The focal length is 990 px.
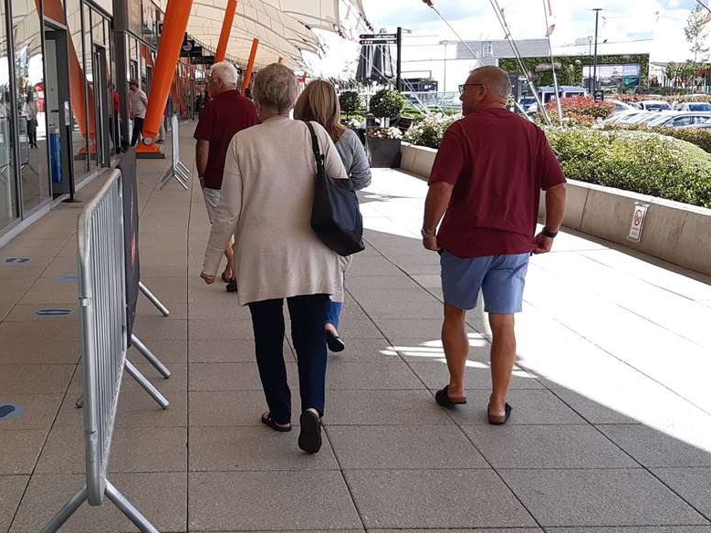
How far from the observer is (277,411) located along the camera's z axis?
4948mm

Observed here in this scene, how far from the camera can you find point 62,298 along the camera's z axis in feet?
26.5

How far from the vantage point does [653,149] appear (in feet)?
43.7

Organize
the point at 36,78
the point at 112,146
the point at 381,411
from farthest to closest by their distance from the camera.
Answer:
the point at 112,146, the point at 36,78, the point at 381,411

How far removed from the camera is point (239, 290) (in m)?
4.64

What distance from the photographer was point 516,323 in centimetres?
754

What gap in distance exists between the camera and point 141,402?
17.7ft

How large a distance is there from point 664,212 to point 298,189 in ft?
22.4

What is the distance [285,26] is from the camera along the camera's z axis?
45856 millimetres

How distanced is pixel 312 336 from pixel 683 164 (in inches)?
335

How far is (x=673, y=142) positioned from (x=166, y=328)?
8.39 m

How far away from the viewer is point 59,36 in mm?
14719

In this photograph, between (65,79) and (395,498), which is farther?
(65,79)

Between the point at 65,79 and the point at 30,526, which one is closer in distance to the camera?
the point at 30,526

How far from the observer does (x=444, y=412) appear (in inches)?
214

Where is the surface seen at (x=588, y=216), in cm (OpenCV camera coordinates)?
(280, -60, 1237)

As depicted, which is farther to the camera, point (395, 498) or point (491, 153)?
point (491, 153)

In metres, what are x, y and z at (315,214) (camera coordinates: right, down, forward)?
(-0.19, -0.24, 4.54)

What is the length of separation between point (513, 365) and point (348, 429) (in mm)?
1182

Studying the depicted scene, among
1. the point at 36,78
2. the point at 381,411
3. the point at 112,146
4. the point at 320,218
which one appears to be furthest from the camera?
the point at 112,146

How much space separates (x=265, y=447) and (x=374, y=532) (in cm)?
105

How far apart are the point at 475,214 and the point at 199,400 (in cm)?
183

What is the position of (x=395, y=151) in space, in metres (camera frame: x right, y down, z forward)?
(0.88, -2.58, 22.46)
